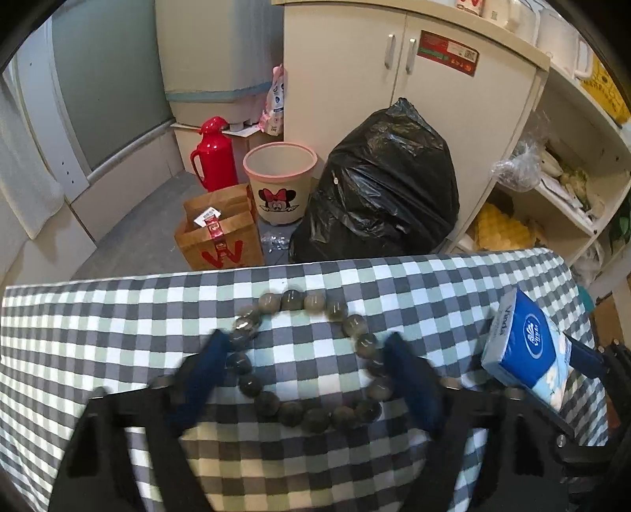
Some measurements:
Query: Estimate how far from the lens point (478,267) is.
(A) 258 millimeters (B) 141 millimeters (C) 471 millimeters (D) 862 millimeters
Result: (B) 141 millimeters
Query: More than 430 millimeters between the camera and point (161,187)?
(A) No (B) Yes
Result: (B) Yes
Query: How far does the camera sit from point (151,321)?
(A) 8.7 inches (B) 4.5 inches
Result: (B) 4.5 inches
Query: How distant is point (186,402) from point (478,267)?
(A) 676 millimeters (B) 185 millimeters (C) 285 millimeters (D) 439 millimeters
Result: (B) 185 millimeters
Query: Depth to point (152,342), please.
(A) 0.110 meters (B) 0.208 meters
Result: (A) 0.110 meters
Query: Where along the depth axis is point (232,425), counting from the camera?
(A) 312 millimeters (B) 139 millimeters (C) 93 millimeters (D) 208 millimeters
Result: (C) 93 millimeters
